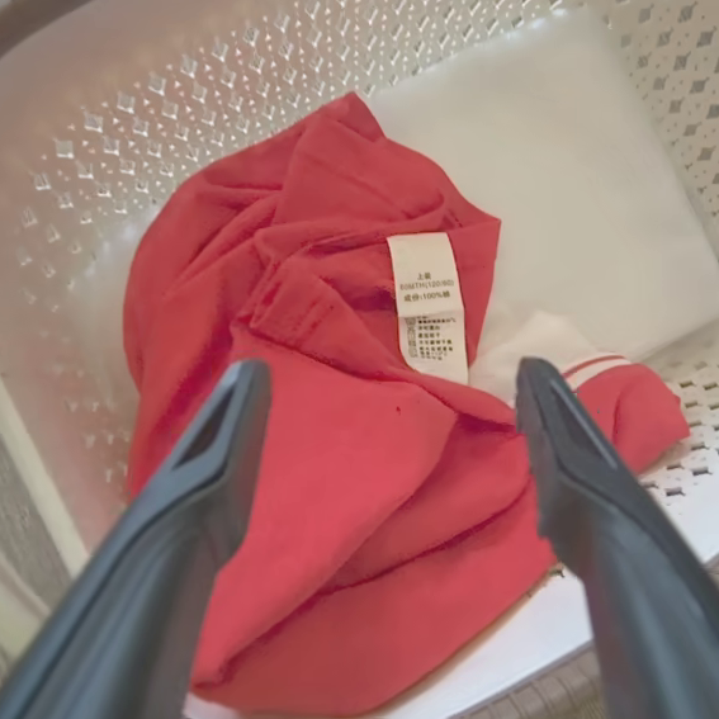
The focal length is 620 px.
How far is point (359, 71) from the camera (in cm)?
26.1
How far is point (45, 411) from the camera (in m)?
0.18
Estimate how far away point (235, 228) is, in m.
0.23
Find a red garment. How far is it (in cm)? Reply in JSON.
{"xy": [395, 552], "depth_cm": 18.7}
